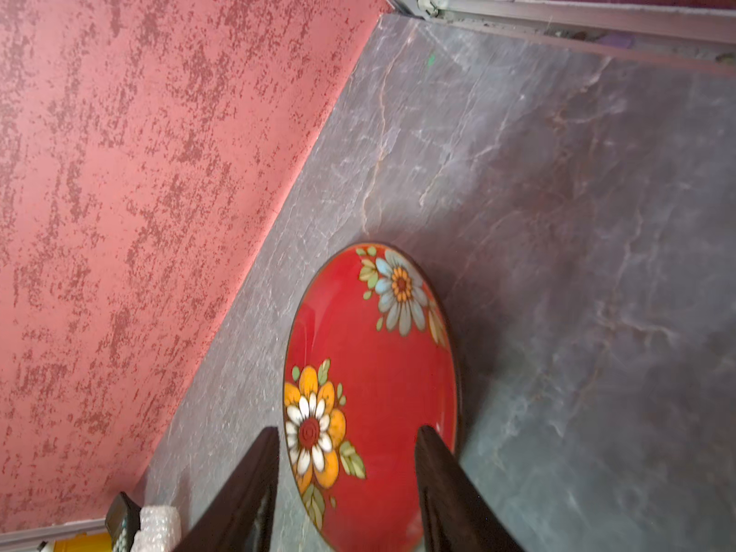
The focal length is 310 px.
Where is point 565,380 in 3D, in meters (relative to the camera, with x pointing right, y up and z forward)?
(0.077, -0.038, 0.130)

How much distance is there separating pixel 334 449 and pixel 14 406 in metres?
0.58

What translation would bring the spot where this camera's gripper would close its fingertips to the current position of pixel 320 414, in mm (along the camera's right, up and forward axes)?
(-26, -42, 120)

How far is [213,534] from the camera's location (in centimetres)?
5.7

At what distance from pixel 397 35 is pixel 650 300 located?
0.27 meters

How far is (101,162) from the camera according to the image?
0.989 feet

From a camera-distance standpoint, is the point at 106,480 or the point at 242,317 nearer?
the point at 242,317

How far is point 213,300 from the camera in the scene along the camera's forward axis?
0.47m

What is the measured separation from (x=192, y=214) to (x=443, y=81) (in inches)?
12.64

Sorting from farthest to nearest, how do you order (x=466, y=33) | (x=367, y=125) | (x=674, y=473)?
1. (x=367, y=125)
2. (x=466, y=33)
3. (x=674, y=473)

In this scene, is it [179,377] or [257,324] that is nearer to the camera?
[257,324]

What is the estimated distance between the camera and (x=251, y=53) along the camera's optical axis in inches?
12.00

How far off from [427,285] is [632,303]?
73 millimetres

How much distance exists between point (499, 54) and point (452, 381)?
0.18 m

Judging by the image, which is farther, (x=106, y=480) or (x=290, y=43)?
(x=106, y=480)

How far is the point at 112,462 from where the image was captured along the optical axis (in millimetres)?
619

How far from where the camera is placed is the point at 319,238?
0.973ft

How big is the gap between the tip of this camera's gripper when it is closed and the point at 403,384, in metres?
0.08

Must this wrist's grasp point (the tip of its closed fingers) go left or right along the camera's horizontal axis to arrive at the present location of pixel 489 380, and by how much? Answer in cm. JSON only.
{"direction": "right", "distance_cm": 6.4}

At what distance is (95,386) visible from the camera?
477 mm

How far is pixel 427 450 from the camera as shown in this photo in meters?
0.09

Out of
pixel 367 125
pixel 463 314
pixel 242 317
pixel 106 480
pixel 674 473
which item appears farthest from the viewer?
pixel 106 480

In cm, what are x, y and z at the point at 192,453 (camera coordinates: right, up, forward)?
(-25.3, -23.7, 42.6)

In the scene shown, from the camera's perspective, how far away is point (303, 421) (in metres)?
0.22

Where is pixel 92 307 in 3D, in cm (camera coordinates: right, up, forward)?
(-37.8, -4.0, 39.1)

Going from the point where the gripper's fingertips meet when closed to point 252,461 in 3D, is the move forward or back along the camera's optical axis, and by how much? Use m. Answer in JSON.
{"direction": "back", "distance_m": 0.019}

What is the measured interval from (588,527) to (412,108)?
237 mm
